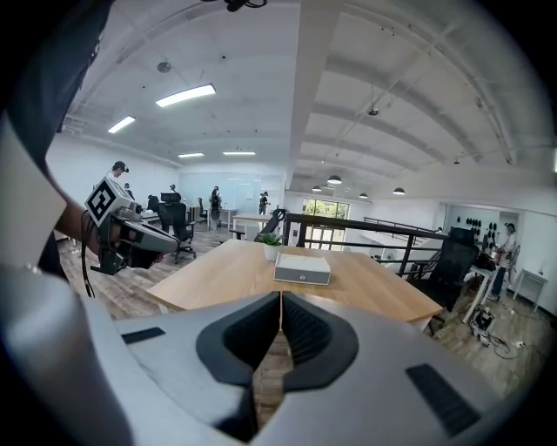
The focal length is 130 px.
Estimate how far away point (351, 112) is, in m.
2.472
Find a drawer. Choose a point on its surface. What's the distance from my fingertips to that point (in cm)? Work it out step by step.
Where the fingertips would meet: at (271, 287), depth ≈ 10.7 cm
Drawer: at (301, 277), depth ≈ 54.6 cm
Forward = object depth - fingertip depth = 54.6 - 10.7 = 43.9 cm
Right of the fingertips ≈ 10.0 cm
Down from the fingertips ≈ 17.0 cm
Total distance = √(forward² + right² + down²) = √(43.9² + 10.0² + 17.0²) = 48.1 cm
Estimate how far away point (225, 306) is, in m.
0.072
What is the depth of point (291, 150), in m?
2.327
